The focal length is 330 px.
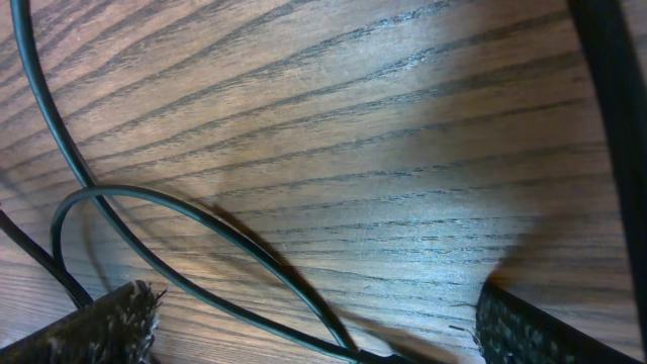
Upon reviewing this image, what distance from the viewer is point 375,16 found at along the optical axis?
7.3 centimetres

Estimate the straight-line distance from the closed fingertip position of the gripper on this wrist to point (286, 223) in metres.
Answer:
0.028

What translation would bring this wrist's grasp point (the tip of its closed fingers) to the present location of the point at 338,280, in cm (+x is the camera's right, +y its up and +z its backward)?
(0.6, 0.0, -1.9)

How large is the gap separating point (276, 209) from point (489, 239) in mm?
64

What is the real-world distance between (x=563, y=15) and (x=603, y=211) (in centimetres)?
4.5

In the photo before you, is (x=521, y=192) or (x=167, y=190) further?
(x=167, y=190)

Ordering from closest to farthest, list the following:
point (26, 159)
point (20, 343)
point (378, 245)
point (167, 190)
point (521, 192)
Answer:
1. point (20, 343)
2. point (521, 192)
3. point (378, 245)
4. point (167, 190)
5. point (26, 159)

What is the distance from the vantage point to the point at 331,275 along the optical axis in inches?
4.46

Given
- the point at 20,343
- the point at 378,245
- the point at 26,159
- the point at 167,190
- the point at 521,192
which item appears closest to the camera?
the point at 20,343

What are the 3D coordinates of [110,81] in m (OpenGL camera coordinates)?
(-0.070, 0.033, -0.109)

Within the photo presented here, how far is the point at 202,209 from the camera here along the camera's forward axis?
0.397 feet

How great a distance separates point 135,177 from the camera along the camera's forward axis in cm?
12.6

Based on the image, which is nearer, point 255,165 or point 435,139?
point 435,139

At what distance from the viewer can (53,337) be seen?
60 mm

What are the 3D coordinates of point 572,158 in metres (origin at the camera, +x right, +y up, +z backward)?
(0.056, 0.005, -0.072)

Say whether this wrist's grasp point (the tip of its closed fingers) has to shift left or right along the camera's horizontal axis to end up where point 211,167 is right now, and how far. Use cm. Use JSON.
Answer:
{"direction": "left", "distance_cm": 3.6}

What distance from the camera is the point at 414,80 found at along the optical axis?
77 millimetres

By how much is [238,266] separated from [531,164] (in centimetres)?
10.4

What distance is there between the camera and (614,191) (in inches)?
2.85

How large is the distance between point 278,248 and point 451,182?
0.206ft

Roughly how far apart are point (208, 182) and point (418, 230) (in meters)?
0.071

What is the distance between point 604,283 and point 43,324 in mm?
318

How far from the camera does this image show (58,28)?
0.107 metres

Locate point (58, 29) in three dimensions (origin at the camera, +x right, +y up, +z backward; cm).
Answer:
(-8.6, 5.0, -10.7)

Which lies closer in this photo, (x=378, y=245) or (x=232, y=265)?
(x=378, y=245)

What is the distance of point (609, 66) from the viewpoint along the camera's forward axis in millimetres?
63

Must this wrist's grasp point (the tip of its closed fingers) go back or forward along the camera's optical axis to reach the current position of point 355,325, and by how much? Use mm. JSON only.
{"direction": "forward", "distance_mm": 26}
